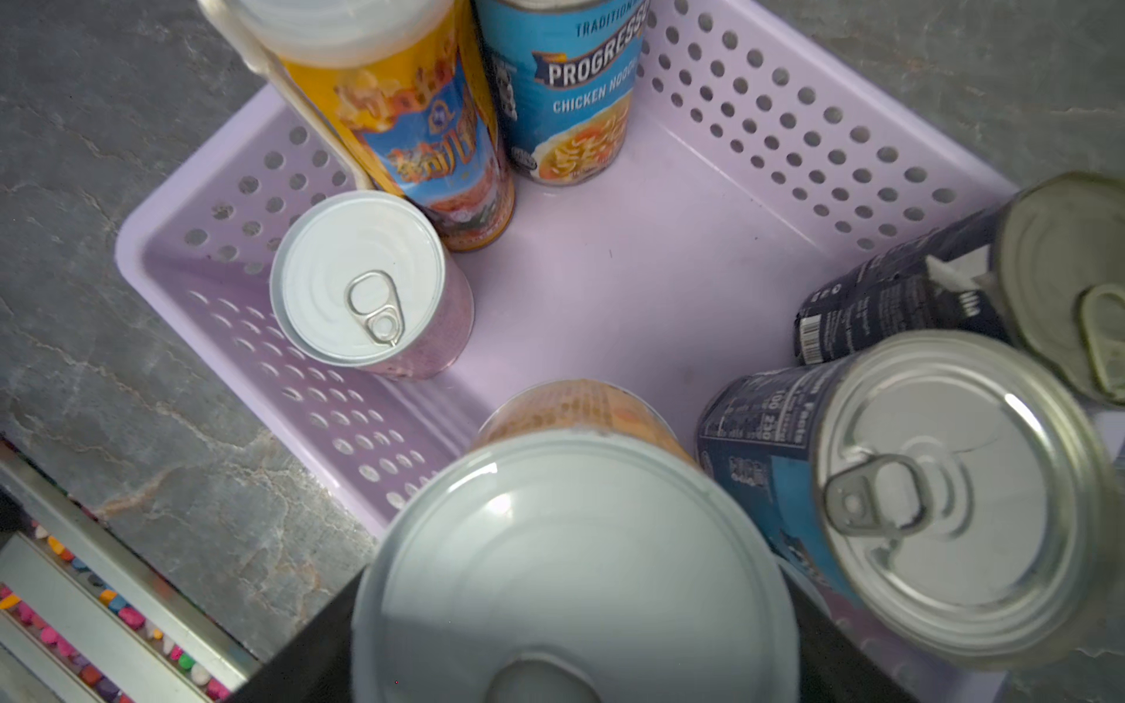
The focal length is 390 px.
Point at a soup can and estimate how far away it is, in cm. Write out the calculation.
Pixel: (369, 286)
Opposite edges: (357, 367), (393, 196)
Span in the image = sqrt((393 - 357)^2 + (367 - 196)^2) = 175 px
Actual span ≈ 7.2 cm
Distance = focal length * actual span / span in the image = 390 * 7.2 / 175 = 16.0 cm
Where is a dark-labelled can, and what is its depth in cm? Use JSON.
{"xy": [1017, 276], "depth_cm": 12.6}
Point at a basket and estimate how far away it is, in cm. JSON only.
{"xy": [646, 276], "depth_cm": 23.6}
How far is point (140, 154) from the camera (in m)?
0.250
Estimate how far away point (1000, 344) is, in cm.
11.9
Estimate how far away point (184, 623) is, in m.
0.206
